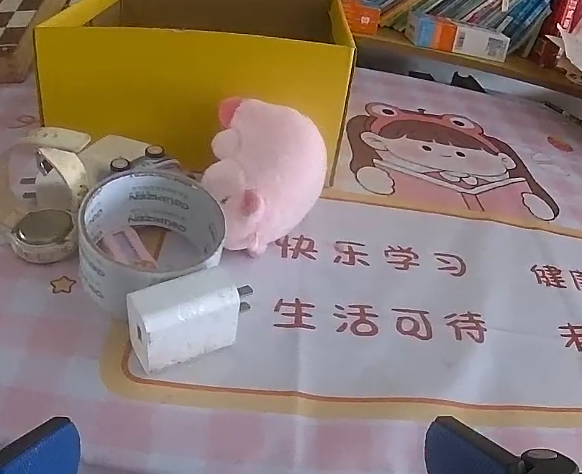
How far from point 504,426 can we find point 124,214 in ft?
0.83

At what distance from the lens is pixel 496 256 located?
15.31 inches

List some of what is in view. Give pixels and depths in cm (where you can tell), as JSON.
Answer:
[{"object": "pink plush pig", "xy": [267, 173], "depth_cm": 32.7}, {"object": "small white plug", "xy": [37, 178]}, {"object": "white charger", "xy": [185, 318], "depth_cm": 24.7}, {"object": "cream watch", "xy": [45, 236], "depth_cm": 31.5}, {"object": "yellow cardboard box", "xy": [189, 80], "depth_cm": 37.3}]

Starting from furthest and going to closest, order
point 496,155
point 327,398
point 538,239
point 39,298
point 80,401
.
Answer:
point 496,155 → point 538,239 → point 39,298 → point 327,398 → point 80,401

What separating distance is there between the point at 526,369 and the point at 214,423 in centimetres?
19.0

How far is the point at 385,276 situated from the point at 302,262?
56 mm

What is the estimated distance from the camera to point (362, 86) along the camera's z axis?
0.64 metres

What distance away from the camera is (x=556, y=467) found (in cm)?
7.5

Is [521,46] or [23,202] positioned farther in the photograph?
[521,46]

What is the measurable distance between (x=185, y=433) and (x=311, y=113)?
0.25 metres

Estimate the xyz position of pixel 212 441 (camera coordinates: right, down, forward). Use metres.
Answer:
(-0.036, 0.095, 0.236)

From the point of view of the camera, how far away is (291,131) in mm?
343

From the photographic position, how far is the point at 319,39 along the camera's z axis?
0.55 meters

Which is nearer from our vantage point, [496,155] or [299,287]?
[299,287]

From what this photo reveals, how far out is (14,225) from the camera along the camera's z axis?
0.32m

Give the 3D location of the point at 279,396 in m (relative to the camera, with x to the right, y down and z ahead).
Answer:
(-0.005, 0.080, 0.263)

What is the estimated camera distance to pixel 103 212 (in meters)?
0.30

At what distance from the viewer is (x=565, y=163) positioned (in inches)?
22.15
